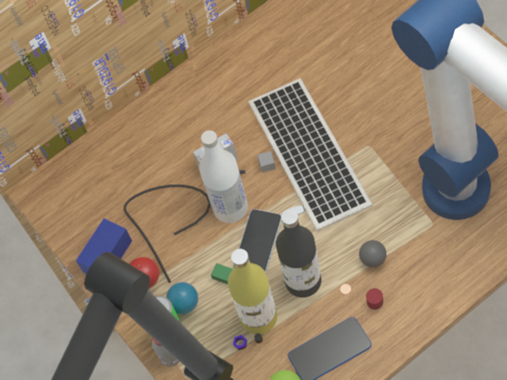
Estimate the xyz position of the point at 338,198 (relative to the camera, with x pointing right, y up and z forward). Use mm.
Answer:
(180, -18, 2458)

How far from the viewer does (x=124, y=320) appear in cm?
240.8

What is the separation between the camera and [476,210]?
2402 millimetres

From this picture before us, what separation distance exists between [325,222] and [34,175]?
0.666 meters

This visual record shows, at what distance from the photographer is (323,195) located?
2468mm

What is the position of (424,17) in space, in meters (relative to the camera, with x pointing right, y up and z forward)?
(0.287, 0.290, 1.957)

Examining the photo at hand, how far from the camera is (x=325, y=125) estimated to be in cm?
254.7

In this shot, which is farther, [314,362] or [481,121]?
[481,121]

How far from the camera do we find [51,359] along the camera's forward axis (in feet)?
11.167

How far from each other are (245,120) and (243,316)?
510mm

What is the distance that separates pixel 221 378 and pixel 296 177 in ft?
1.805

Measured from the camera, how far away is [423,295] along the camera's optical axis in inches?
92.67

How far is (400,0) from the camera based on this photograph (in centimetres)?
269.5

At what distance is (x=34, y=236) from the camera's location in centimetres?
278.8

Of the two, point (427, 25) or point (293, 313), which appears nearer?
point (427, 25)

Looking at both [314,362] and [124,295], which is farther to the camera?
[314,362]

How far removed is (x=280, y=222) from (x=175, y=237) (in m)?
0.226
